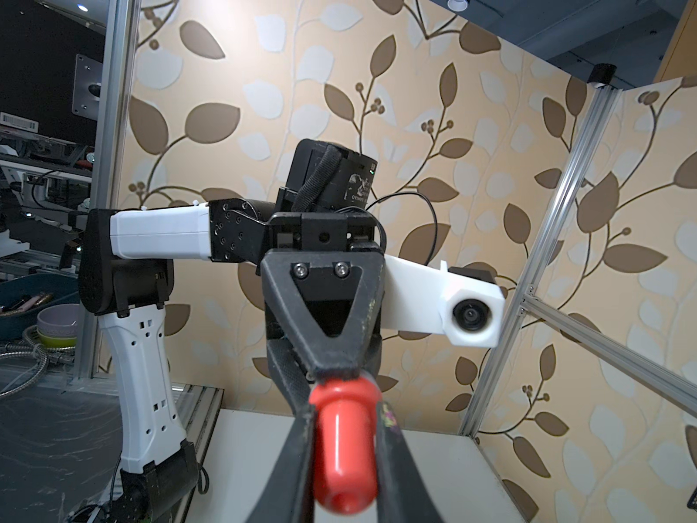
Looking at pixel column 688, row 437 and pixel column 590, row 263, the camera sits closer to pixel column 688, row 437.
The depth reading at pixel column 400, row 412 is 88 cm.
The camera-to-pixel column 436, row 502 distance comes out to 65 cm.
